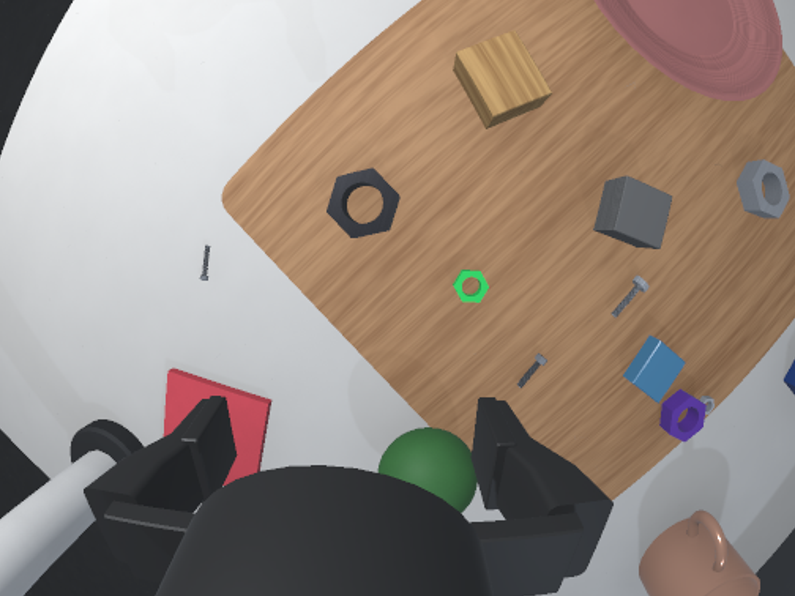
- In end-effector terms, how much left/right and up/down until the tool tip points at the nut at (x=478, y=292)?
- 7.0 centimetres right, 0.7 centimetres up.
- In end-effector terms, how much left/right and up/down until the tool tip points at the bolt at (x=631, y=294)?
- 17.6 centimetres right, 1.2 centimetres up.
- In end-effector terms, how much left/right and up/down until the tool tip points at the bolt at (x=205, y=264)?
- 11.2 centimetres left, 2.0 centimetres up.
